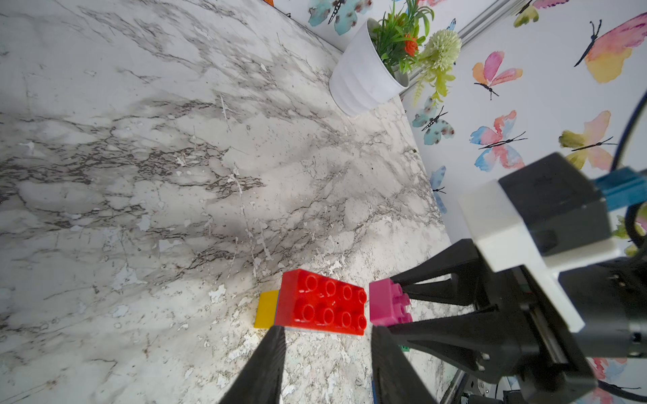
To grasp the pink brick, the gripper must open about 0.030 metres.
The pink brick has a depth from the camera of 0.161 metres.
